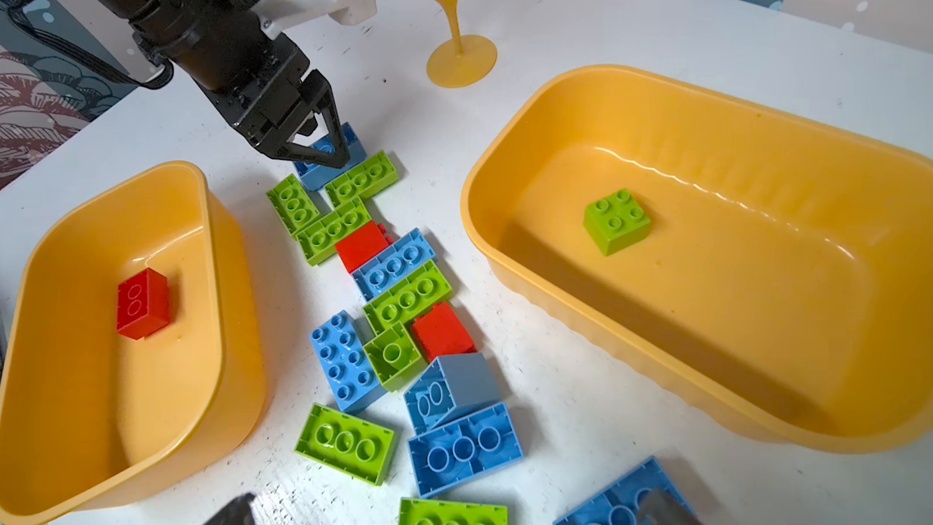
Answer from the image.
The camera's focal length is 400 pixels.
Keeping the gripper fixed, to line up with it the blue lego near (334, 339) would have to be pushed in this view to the right.
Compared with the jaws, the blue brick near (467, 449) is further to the right in the image.
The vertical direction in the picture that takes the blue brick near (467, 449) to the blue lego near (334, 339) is up.
